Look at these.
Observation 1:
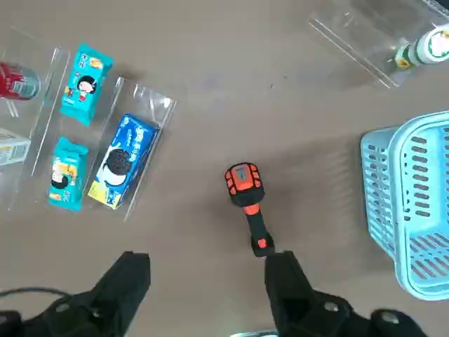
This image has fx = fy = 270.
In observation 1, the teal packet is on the left.
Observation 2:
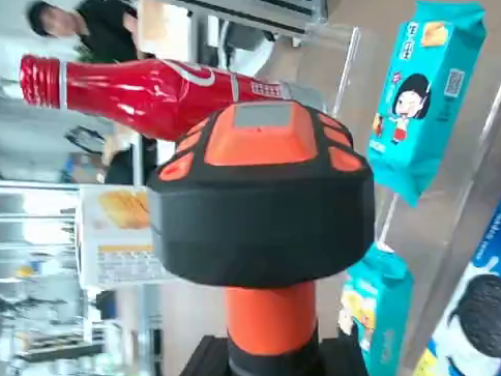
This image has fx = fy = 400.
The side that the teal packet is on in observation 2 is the right.
